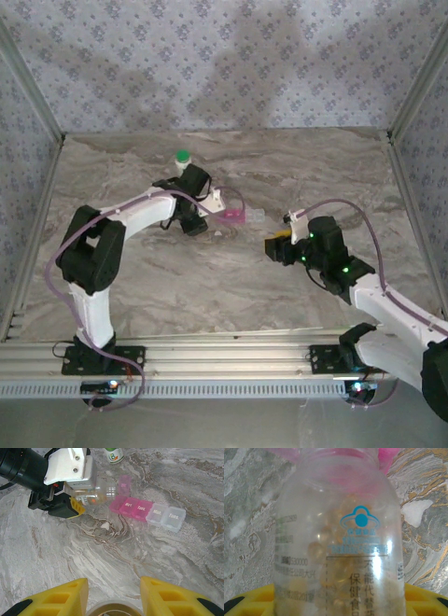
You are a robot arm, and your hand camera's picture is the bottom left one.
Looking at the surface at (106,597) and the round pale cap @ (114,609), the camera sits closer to the round pale cap @ (114,609).
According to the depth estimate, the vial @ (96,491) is 24.6 centimetres from the camera.
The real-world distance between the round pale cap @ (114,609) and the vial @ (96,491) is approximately 21.0 centimetres.
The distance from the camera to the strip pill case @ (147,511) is 24.8 centimetres.
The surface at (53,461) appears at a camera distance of 20.1 centimetres.
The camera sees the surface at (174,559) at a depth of 21.3 centimetres.
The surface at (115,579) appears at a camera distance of 22.8 centimetres.
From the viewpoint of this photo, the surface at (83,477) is 18.6 centimetres away.
